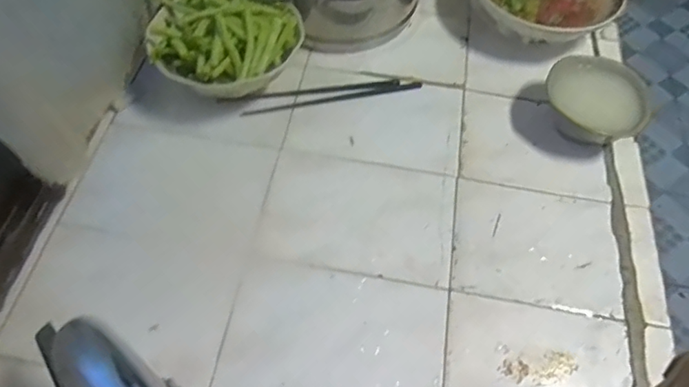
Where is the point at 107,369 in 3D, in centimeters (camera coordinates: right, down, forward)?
(-8.6, 6.4, 18.8)

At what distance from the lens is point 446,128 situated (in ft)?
2.227

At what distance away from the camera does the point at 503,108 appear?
707 mm

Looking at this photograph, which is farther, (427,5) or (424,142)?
(427,5)

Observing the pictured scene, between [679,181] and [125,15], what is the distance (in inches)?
59.60

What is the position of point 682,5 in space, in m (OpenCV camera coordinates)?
(1.211, -0.675, 1.863)

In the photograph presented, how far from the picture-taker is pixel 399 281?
0.568 m

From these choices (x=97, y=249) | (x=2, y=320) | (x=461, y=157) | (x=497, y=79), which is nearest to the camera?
(x=2, y=320)

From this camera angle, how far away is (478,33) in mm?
750

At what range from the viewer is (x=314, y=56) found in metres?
0.736

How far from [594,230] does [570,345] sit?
145mm

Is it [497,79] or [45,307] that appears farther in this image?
[497,79]

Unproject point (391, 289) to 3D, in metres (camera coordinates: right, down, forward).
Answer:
(0.050, 0.104, 0.562)

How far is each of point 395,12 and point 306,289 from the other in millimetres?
421

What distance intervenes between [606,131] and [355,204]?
311 millimetres

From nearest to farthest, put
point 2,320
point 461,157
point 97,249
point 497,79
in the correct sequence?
1. point 2,320
2. point 97,249
3. point 461,157
4. point 497,79

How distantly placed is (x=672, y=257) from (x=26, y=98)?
148.2cm

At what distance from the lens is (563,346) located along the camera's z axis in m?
0.542

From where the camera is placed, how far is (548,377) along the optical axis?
0.524 meters

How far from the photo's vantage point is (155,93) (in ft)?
2.243

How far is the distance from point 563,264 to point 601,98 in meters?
0.212

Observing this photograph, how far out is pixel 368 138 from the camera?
664 millimetres

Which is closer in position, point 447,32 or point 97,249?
point 97,249
